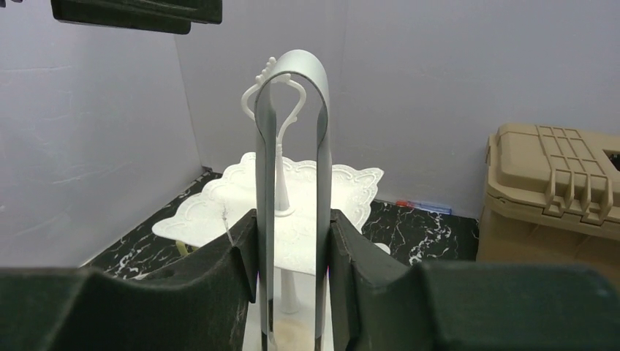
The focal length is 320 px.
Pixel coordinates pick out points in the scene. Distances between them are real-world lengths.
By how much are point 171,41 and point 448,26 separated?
610 mm

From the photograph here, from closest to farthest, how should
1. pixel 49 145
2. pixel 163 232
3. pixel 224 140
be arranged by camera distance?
pixel 163 232 → pixel 49 145 → pixel 224 140

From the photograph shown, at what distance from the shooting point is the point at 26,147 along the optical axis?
0.50 m

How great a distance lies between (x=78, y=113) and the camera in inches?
22.52

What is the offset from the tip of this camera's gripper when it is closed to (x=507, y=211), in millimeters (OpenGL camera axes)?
(267, -26, -266)

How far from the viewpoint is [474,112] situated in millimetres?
612

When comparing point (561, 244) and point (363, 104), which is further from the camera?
point (363, 104)

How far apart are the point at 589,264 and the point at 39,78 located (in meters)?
0.86

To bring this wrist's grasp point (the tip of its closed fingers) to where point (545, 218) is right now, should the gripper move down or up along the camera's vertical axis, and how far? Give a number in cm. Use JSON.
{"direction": "down", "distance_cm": 3.2}

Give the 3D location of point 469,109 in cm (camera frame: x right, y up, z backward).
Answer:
(31.0, 13.5, -61.3)

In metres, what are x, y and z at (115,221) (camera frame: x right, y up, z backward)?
(-0.422, -0.093, -0.679)

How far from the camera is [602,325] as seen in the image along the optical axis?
0.03 metres

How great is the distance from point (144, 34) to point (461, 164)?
732mm

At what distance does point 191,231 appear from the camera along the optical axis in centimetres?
22.8

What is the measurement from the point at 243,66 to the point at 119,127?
0.30 meters

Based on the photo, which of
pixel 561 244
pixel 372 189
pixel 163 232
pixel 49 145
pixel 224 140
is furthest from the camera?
pixel 224 140

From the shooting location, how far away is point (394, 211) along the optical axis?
702mm

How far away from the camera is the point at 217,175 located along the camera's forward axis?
2.874 ft

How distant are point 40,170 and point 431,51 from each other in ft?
2.37

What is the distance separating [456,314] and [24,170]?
67.4 centimetres

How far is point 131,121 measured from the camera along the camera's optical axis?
681 millimetres

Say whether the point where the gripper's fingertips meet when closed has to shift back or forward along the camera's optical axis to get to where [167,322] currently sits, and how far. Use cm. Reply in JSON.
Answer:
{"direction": "back", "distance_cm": 9.9}

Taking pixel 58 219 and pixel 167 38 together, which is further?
pixel 167 38

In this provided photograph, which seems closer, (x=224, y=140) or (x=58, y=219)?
(x=58, y=219)

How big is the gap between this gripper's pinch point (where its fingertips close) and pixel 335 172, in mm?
163

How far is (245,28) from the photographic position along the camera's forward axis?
0.70 metres

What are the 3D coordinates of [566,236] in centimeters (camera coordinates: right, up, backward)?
(33.7, -7.6, -41.2)
